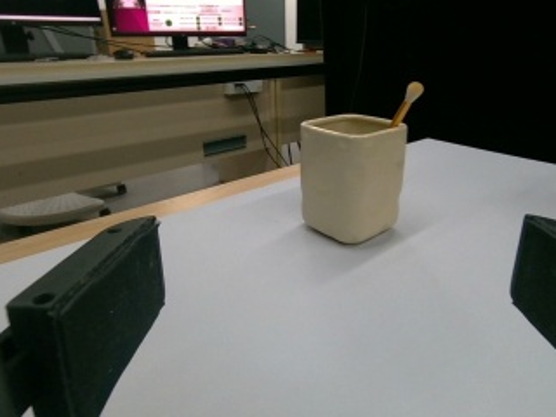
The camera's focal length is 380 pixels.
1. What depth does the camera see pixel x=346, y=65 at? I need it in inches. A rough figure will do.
59 inches.
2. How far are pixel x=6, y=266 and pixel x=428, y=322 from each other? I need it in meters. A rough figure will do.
0.36 meters.
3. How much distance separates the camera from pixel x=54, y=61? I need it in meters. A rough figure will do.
1.32 meters.
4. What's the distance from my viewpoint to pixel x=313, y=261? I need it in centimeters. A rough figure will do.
34 centimeters.
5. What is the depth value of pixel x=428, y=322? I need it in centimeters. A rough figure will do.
26 centimeters.
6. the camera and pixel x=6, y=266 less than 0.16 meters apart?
No.
